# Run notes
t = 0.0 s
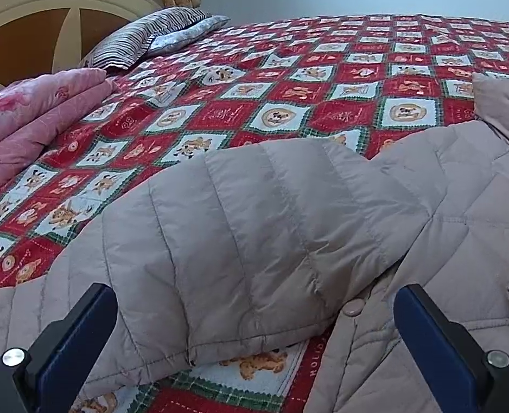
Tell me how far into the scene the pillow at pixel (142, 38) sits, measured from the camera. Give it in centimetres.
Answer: 109.8 cm
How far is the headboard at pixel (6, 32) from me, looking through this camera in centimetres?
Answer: 84.4 cm
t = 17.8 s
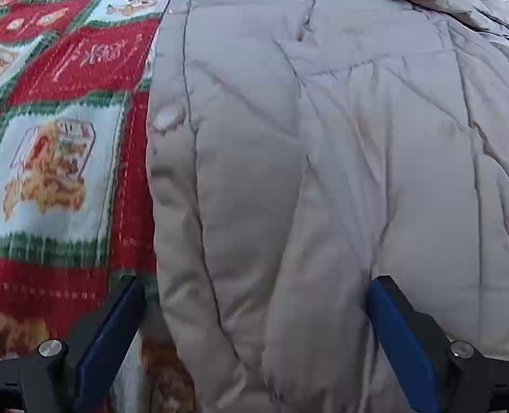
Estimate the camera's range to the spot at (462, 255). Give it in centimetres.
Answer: 10.8 cm
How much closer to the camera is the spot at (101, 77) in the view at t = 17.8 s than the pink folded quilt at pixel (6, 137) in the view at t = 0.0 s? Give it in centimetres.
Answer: 37.2 cm
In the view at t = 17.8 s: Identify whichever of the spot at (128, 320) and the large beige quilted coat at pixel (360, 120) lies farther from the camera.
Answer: the large beige quilted coat at pixel (360, 120)
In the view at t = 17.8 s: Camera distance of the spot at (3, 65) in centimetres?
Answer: 17.8 cm
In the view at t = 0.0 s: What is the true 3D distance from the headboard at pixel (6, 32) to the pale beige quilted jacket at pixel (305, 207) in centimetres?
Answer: 128.5 cm
